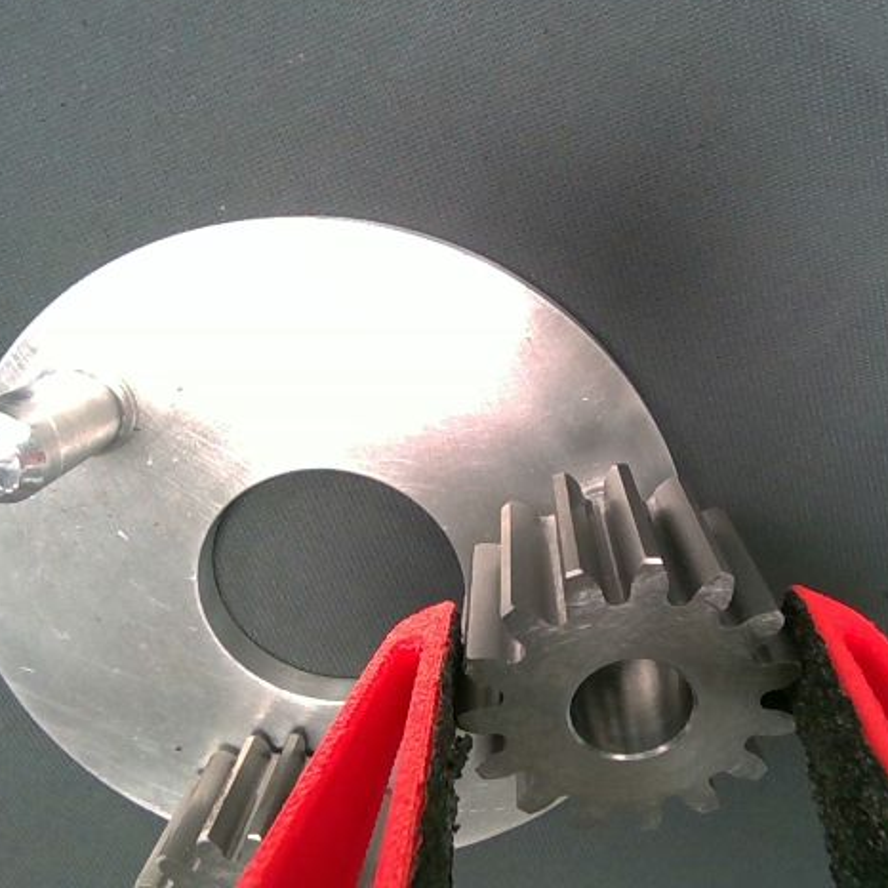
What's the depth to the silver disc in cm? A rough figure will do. about 13 centimetres
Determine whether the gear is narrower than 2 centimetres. no
